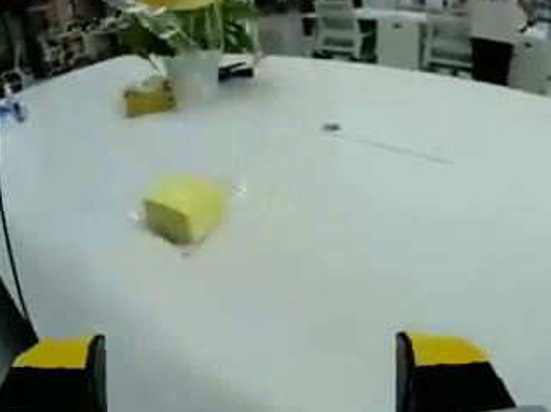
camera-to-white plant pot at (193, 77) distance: 90.7 cm
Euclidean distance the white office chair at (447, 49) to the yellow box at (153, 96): 282.3 cm
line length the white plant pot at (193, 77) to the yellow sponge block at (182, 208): 57.6 cm
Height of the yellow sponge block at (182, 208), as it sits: 4.2 cm
